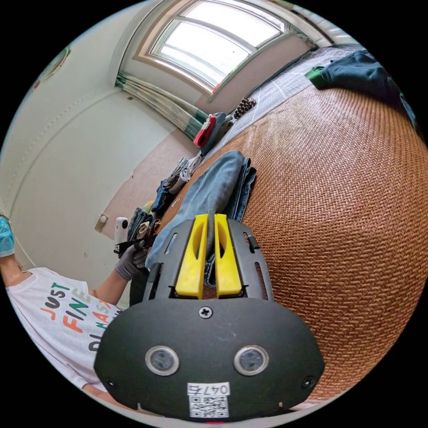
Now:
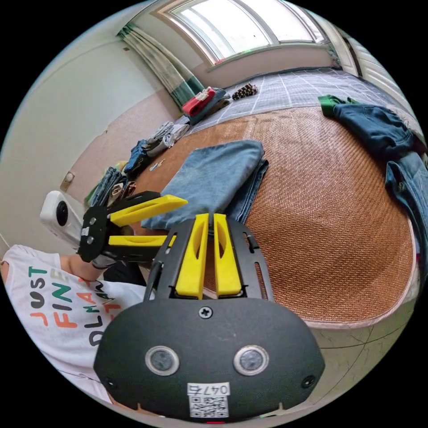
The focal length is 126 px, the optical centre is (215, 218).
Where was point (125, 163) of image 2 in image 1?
[152, 203]
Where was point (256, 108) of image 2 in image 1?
[255, 117]
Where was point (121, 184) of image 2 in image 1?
[147, 223]
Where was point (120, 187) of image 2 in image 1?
[146, 226]
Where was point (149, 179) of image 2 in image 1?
[170, 214]
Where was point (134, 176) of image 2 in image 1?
[161, 214]
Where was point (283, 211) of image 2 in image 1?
[292, 225]
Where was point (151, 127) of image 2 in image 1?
[172, 167]
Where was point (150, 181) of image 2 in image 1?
[170, 216]
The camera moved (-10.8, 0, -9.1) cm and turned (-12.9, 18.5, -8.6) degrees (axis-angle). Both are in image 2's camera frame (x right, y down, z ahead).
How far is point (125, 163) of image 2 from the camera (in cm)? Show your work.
Match in image 1: (152, 203)
Lens distortion: too large to triangulate
Depth by eye: about 119.5 cm
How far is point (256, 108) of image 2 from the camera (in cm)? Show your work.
Match in image 1: (255, 117)
Lens distortion: too large to triangulate
Depth by eye: about 61.4 cm
